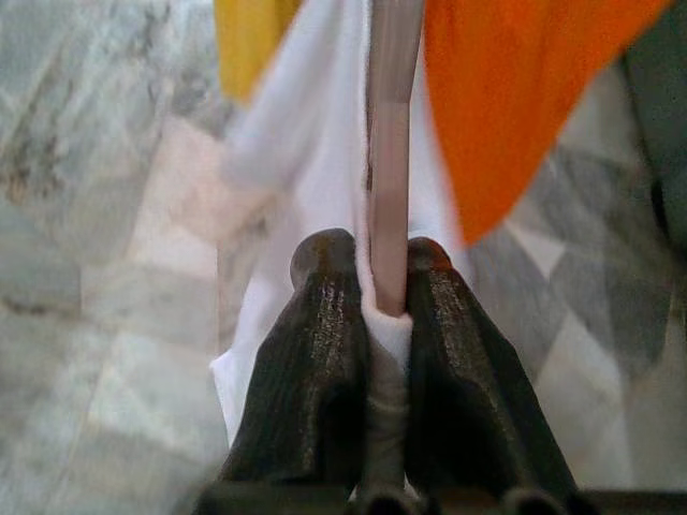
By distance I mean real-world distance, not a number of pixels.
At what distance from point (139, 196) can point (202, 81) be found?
367 millimetres

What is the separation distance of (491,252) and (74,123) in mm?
934

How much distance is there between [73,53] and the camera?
106.4 cm

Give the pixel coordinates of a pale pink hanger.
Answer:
(389, 140)

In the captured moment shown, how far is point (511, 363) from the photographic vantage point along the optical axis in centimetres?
6.1

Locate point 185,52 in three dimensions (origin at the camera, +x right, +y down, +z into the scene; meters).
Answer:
(-0.408, -0.514, 1.106)

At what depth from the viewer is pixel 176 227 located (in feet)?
2.74

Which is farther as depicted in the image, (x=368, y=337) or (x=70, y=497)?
(x=70, y=497)

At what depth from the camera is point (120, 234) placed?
0.82 m

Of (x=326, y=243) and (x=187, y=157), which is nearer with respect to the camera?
(x=326, y=243)

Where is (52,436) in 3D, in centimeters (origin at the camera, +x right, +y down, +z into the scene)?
(-43.4, 27.2, 64.1)

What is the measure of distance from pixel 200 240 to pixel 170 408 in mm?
305

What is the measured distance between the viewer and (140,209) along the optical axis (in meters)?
0.85

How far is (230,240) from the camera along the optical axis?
2.727 ft

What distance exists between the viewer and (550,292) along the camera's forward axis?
0.85m

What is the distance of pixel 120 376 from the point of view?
0.69 metres

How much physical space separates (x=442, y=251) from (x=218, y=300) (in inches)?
29.03
